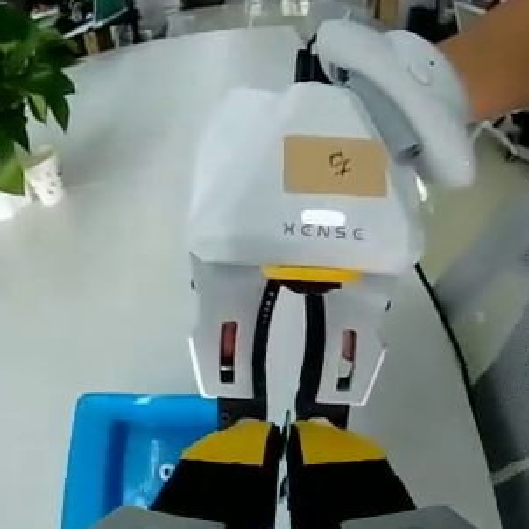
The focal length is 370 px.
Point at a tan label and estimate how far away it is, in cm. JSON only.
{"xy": [321, 165], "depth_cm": 8.5}
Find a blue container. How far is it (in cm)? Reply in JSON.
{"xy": [130, 438], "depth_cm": 27.1}
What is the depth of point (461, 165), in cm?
9.0
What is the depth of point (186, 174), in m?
0.547
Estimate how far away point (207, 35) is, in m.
1.313
